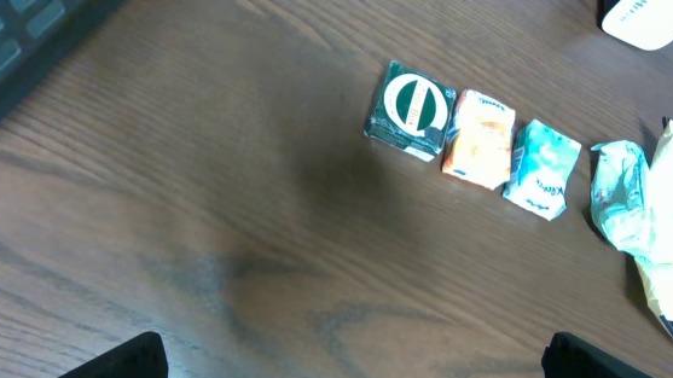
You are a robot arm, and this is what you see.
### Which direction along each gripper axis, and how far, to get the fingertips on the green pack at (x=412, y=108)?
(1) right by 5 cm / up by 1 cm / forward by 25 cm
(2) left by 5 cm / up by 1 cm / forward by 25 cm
1

